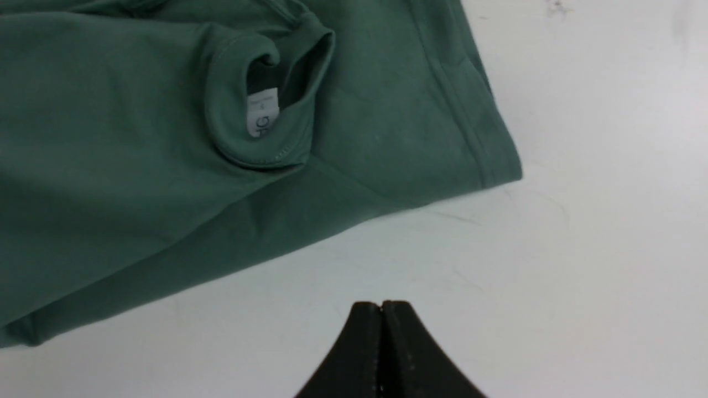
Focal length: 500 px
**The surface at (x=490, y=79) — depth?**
0.289 m

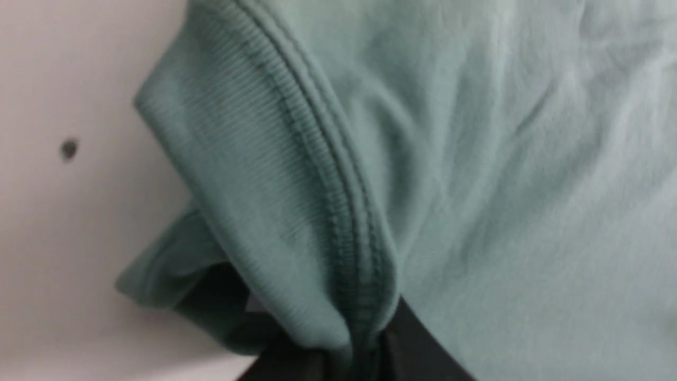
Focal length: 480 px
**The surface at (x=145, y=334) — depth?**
0.108 m

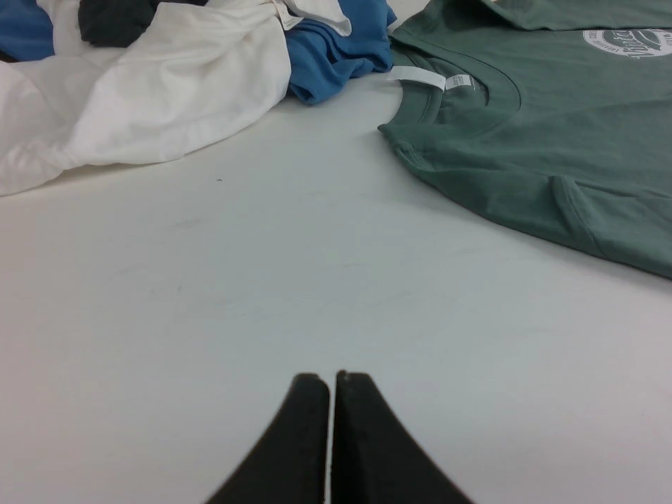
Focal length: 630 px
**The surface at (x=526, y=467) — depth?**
0.252 m

